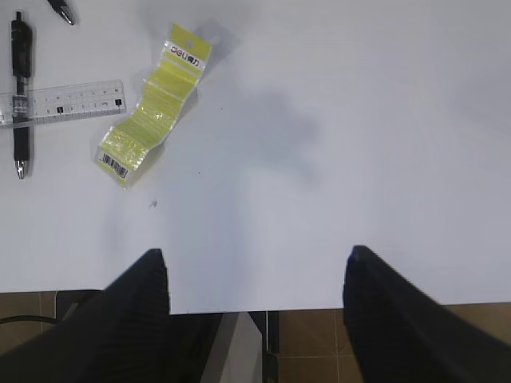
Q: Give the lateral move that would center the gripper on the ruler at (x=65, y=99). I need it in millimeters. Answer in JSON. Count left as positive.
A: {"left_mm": 162}
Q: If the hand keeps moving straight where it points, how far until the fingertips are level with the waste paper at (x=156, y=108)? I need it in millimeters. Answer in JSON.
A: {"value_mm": 239}
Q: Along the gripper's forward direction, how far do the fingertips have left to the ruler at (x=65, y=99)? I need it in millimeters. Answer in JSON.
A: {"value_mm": 252}
